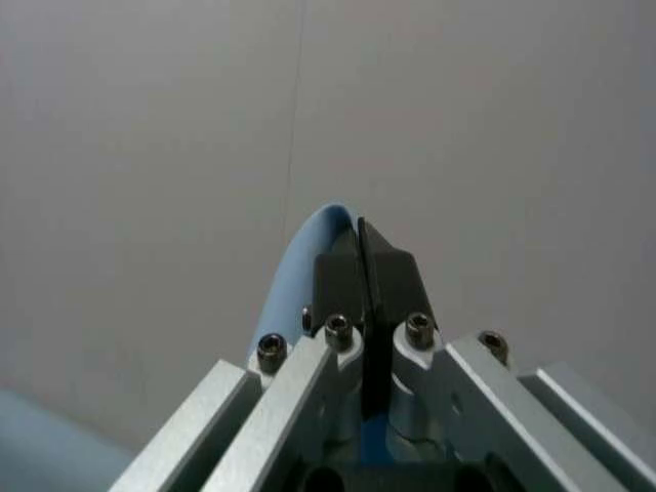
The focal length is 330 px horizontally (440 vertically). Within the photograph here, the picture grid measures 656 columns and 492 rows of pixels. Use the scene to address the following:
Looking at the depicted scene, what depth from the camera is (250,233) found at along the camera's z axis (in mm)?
694

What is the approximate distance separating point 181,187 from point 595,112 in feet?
2.569

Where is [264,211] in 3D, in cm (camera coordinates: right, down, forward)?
(-12.3, -5.5, 68.3)

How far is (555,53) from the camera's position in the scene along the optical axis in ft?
1.711

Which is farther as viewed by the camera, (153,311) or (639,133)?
(153,311)

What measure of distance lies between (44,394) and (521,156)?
3.924ft

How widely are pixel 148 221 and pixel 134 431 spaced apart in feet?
1.219

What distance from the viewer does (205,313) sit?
28.46 inches

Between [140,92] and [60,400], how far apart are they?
2.082 feet

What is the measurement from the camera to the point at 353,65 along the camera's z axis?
2.074ft

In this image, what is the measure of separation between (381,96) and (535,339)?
39.7cm

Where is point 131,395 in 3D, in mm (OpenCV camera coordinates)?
(-460, 263, 782)

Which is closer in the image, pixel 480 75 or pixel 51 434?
pixel 480 75

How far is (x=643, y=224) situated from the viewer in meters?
0.467

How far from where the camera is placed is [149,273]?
2.555 feet

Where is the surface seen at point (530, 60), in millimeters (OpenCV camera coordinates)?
(333, -227, 533)

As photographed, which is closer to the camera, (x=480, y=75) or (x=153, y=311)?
(x=480, y=75)

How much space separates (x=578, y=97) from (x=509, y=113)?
9.6 cm

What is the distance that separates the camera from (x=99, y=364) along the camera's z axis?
820 millimetres

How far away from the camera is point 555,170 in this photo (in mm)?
511

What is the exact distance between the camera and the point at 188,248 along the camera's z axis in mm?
743
